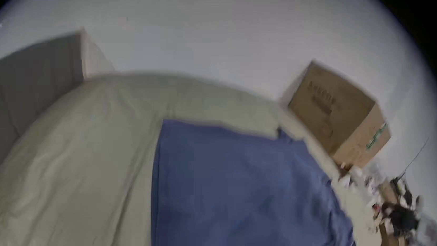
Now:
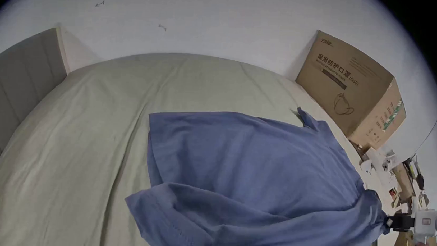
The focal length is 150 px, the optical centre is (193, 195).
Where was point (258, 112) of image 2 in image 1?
[246, 133]
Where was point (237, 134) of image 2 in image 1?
[226, 150]
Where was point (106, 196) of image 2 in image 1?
[128, 183]
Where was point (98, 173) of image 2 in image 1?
[122, 166]
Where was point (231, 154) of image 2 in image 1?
[220, 164]
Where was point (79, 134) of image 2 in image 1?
[104, 135]
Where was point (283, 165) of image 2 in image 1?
[260, 175]
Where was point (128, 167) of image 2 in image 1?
[146, 165]
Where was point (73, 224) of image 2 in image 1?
[100, 200]
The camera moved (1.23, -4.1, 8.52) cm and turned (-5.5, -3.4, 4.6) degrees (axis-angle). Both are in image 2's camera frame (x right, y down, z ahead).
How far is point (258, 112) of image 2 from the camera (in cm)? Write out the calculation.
Match in image 1: (246, 133)
Lens distortion: too large to triangulate
Estimated depth ≈ 33.8 cm
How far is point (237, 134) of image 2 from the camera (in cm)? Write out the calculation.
Match in image 1: (226, 150)
Lens distortion: too large to triangulate
Estimated depth ≈ 26.4 cm
